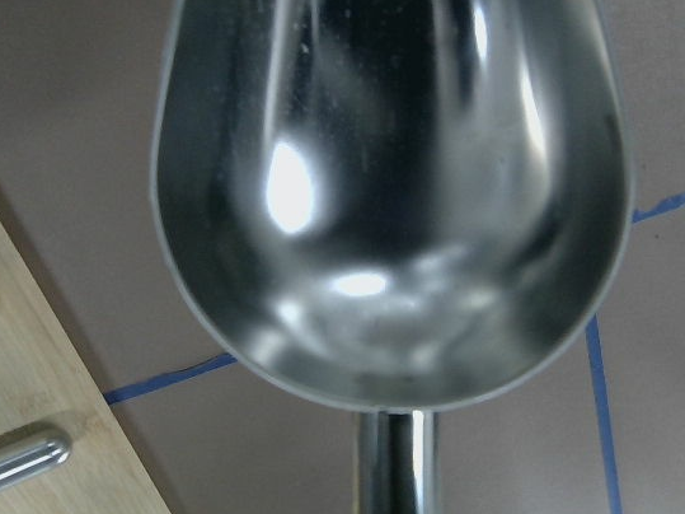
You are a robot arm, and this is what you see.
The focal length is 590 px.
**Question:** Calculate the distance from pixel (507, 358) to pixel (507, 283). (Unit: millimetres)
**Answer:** As the crow flies, pixel (507, 358) to pixel (507, 283) is 19mm.

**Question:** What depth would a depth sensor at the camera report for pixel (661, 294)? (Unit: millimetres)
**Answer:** Pixel (661, 294) appears at a camera distance of 438mm.

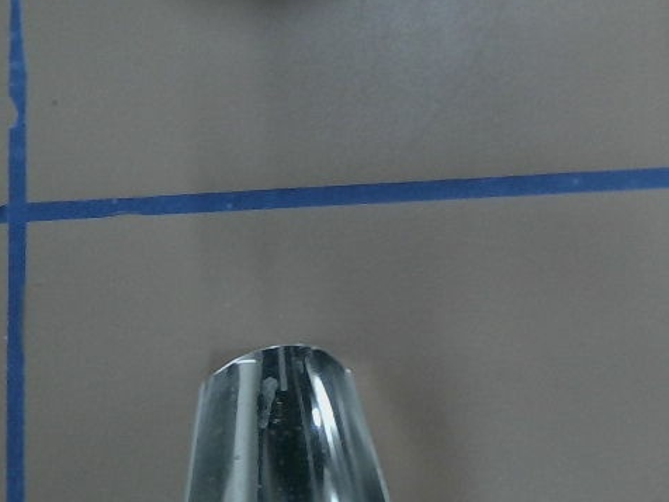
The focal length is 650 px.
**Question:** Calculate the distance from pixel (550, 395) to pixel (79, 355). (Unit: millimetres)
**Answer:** As the crow flies, pixel (550, 395) to pixel (79, 355) is 235mm.

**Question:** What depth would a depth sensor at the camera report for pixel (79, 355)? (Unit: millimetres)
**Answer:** Pixel (79, 355) appears at a camera distance of 336mm.

